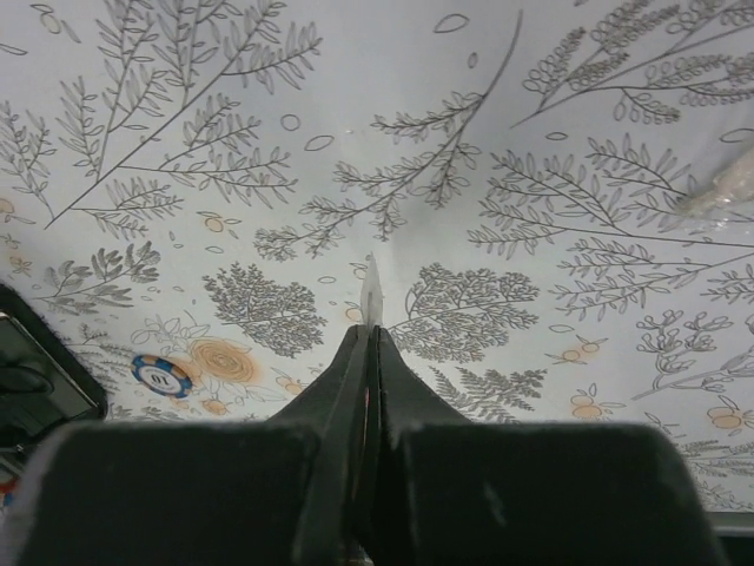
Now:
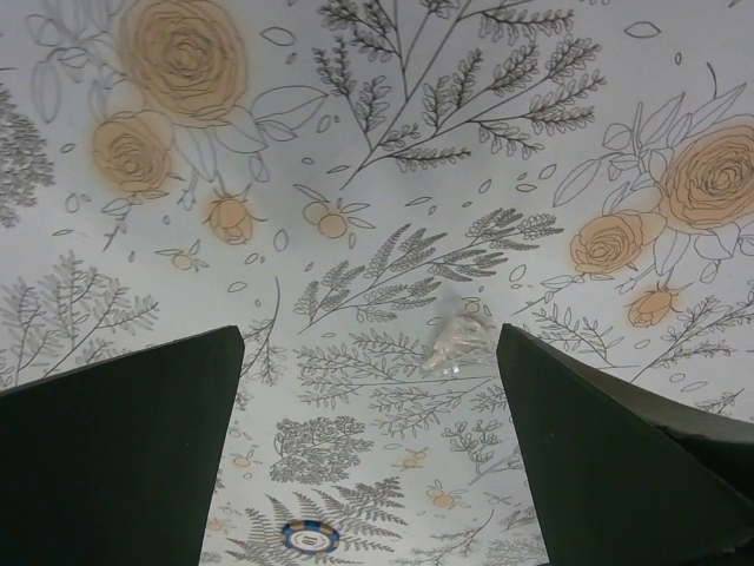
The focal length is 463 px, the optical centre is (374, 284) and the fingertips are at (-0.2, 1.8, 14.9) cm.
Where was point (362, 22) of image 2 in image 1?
out of view
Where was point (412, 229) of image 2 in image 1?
out of view
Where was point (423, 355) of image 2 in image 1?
[684, 194]
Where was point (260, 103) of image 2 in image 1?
out of view
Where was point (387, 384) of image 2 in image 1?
[601, 234]
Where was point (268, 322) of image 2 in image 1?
[474, 99]
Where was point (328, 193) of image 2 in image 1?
out of view
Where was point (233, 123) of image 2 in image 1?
out of view
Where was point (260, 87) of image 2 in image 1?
out of view
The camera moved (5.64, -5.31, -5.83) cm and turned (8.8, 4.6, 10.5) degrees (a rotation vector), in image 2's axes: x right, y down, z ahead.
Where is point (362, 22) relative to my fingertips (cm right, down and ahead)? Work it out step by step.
In image 1: out of view, so can't triangulate
Depth by eye ≈ 13.5 cm
Right of the camera = (x - centre x) * depth / focal length = (362 - 374) * 13.5 / 463 = -0.3 cm
Down from the camera = (y - centre y) * depth / focal length = (22 - 284) * 13.5 / 463 = -7.6 cm
From the fingertips = (right, down, depth) - fingertips = (-0.3, -7.6, 13.5) - (-0.2, 1.8, 14.9) = (-0.1, -9.4, -1.4) cm
Between the fingers? no
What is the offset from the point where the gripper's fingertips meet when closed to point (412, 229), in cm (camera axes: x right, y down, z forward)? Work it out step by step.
In image 1: out of view, so can't triangulate
Depth by eye ≈ 17.4 cm
Right of the camera = (x - centre x) * depth / focal length = (412 - 374) * 17.4 / 463 = 1.4 cm
Down from the camera = (y - centre y) * depth / focal length = (229 - 284) * 17.4 / 463 = -2.1 cm
From the fingertips = (right, down, depth) - fingertips = (1.4, -2.1, 17.4) - (-0.2, 1.8, 14.9) = (1.6, -3.9, 2.5) cm
Between the fingers? no
